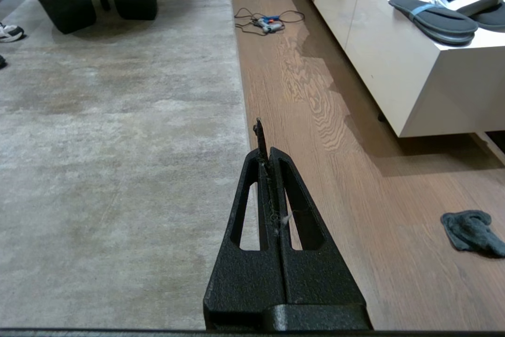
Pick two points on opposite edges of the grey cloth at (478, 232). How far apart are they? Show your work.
Physical size ≈ 11.2 cm
Edges: (475, 251), (482, 211)
Size in the image = sqrt((482 - 475)^2 + (251 - 211)^2) = 41 px
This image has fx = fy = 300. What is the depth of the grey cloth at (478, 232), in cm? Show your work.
Distance from the camera = focal length * physical size / size in the image = 300 * 11.2 / 41 = 82.0 cm
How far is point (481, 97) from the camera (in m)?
0.85
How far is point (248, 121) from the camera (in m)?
1.17
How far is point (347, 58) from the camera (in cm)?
149.5
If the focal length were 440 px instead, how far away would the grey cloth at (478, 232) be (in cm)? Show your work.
Distance from the camera = focal length * physical size / size in the image = 440 * 11.2 / 41 = 120.2 cm
